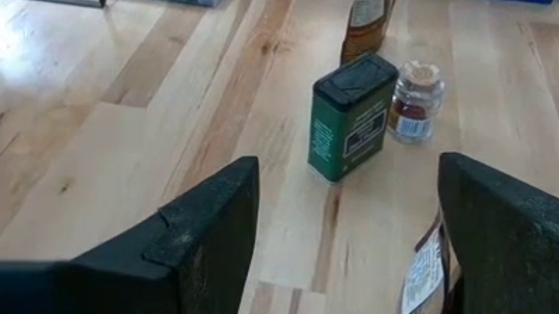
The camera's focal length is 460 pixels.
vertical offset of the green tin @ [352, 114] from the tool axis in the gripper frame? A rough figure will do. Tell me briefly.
The gripper should go 6cm down.
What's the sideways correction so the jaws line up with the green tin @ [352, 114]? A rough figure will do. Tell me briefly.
2cm to the right or so.
